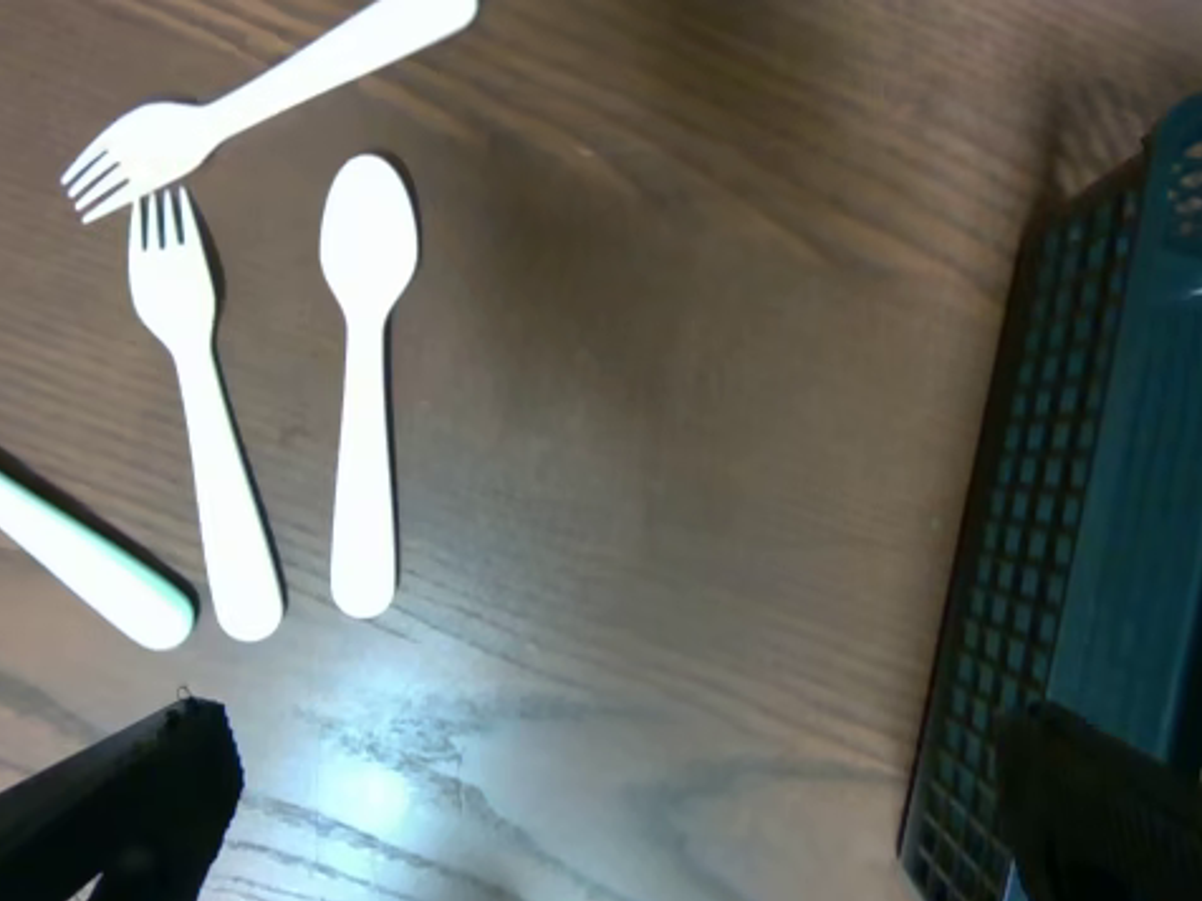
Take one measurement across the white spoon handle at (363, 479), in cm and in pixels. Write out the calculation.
Real size ≈ 10.7 cm
Opposite edges: (363, 321), (363, 617)
Size in pixels = 617 - 321 = 296 px
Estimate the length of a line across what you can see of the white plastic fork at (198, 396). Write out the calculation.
Real size ≈ 16.1 cm
Opposite edges: (149, 199), (260, 639)
Size in pixels = √((260 - 149)² + (639 - 199)²) = 454 px
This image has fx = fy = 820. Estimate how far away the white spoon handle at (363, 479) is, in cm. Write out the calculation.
Depth = focal length × real size / size in pixels = 820 × 10.7 / 296 = 29.6 cm
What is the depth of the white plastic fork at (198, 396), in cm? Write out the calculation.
Depth = focal length × real size / size in pixels = 820 × 16.1 / 454 = 29.1 cm
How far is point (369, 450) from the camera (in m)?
0.297
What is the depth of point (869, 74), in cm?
31.5
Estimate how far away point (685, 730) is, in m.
0.310
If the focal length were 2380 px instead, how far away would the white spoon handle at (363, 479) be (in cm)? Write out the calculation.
Depth = focal length × real size / size in pixels = 2380 × 10.7 / 296 = 86.0 cm
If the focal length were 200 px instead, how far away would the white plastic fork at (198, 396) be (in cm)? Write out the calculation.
Depth = focal length × real size / size in pixels = 200 × 16.1 / 454 = 7.1 cm
